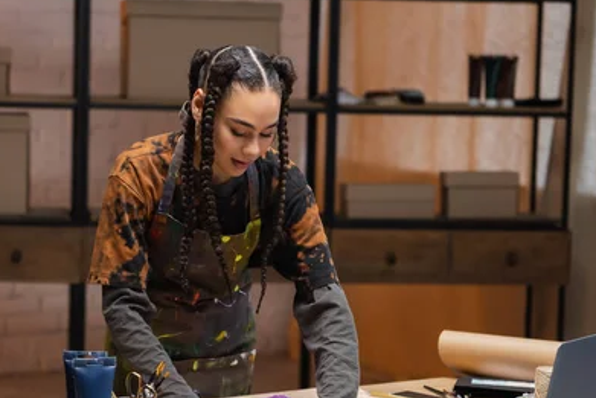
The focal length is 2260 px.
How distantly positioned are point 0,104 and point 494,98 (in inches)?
65.3

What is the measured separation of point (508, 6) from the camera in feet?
28.1

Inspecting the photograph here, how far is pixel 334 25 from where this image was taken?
7475 millimetres

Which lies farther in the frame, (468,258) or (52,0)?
(52,0)

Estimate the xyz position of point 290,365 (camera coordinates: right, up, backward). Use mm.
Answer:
(-34, -734, -9976)

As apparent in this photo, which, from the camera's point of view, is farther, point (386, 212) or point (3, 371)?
point (3, 371)

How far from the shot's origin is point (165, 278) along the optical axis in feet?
13.7

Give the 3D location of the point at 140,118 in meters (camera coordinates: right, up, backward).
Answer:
(-0.67, 0.35, -9.65)

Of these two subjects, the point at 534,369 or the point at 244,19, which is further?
the point at 244,19

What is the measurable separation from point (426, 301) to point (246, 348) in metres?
5.01

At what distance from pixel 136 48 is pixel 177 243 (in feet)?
10.8

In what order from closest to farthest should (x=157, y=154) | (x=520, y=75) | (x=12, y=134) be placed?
(x=157, y=154)
(x=12, y=134)
(x=520, y=75)

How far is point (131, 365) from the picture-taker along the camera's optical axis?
3966 mm

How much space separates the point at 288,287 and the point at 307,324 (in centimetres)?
601

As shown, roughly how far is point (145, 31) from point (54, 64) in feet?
6.83

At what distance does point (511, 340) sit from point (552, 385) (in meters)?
1.12

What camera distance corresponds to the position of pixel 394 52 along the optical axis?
9530mm

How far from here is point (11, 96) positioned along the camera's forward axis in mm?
7286

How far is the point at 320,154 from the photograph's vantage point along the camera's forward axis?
9772mm

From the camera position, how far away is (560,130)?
8.17m

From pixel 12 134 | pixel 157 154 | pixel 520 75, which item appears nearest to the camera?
pixel 157 154

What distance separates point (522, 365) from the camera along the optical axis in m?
4.23

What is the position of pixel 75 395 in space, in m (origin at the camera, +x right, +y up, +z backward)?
(-0.32, -0.28, -3.24)
